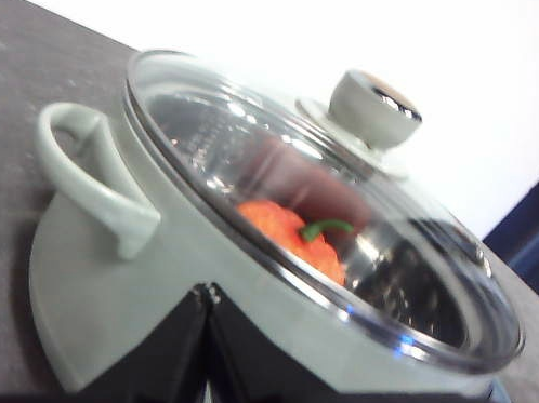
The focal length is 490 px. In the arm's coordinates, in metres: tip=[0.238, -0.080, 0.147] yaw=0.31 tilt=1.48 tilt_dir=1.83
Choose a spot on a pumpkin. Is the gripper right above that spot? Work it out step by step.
Pumpkin: pixel (290, 234)
Where the gripper would land: below the picture
Offset right in the picture ≈ 0.075 m
Offset up in the picture ≈ 0.143 m
Picture right, in the arm's axes = (cos(yaw), sin(yaw)) = (cos(0.31), sin(0.31)) = (0.952, 0.305)
Picture up, in the arm's axes = (-sin(yaw), cos(yaw)) = (-0.305, 0.952)
Move = offset right × picture right + offset up × picture up = 0.075 × (0.952, 0.305) + 0.143 × (-0.305, 0.952) = (0.028, 0.159) m
Target = tip + move = (0.238, -0.080) + (0.028, 0.159) = (0.266, 0.079) m
Length of the move = √(0.028² + 0.159²) = 0.161 m
Lined up (within 0.02 m)? 0.161 ≥ 0.02, so no
